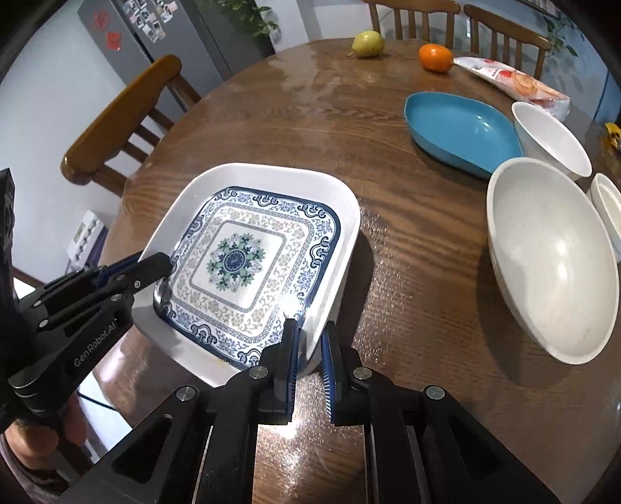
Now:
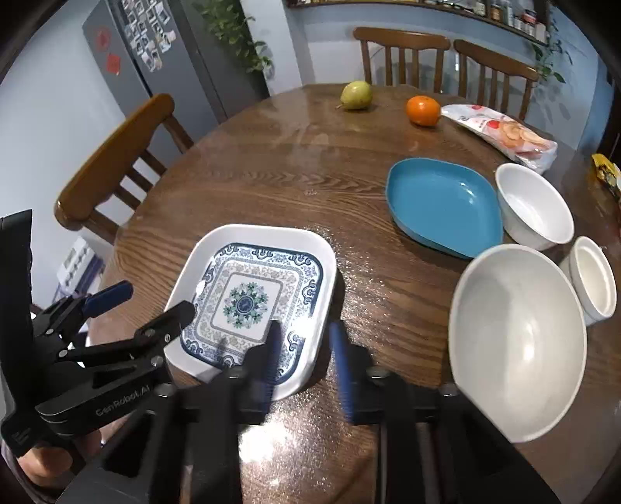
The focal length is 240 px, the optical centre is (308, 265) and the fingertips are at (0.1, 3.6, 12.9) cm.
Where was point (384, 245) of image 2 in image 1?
[406, 164]
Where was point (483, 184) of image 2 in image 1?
[499, 119]
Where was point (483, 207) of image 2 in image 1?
[502, 138]
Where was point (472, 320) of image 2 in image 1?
[504, 235]
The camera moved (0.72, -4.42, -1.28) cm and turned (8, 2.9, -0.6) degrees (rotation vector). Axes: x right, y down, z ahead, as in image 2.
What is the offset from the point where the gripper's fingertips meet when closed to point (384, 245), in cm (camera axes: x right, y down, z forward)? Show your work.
Same point in image 1: (406, 164)
Lens distortion: too large to triangulate
Depth ~ 21.8 cm
Right of the camera ~ 7.2 cm
Down from the camera ~ -1.9 cm
Offset = (right, down, depth) - fingertips = (7.2, -1.9, 21.8) - (0.1, 3.6, 12.9) = (7.1, -5.5, 8.9) cm
Between the fingers? no
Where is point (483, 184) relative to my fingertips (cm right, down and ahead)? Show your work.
Same point in image 1: (499, 119)
Lens distortion: too large to triangulate
Depth ~ 20.5 cm
Right of the camera ~ 19.6 cm
Down from the camera ~ -9.1 cm
Offset = (right, down, depth) - fingertips = (19.6, -9.1, 20.5) - (0.1, 3.6, 12.9) = (19.5, -12.7, 7.6) cm
Between the fingers? no
